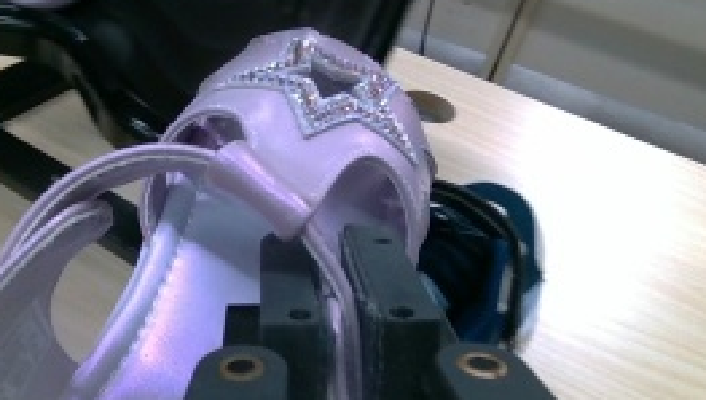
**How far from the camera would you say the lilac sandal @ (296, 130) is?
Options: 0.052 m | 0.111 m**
0.111 m

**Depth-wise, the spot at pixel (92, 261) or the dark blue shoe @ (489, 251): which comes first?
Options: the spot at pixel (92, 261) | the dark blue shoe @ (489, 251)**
the dark blue shoe @ (489, 251)

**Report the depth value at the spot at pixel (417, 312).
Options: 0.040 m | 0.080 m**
0.080 m

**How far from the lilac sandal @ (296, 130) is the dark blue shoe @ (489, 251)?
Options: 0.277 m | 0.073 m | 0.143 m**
0.143 m

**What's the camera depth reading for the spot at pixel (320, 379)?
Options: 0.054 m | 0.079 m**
0.079 m

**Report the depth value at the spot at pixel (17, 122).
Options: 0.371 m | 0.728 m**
0.371 m

